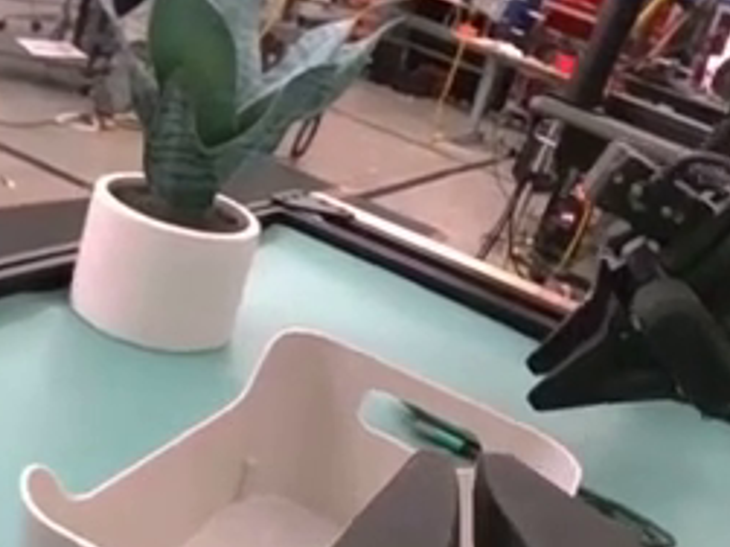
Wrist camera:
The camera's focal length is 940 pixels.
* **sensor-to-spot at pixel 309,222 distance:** 90.0 centimetres
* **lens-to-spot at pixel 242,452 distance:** 42.0 centimetres
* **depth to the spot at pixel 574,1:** 420.9 centimetres
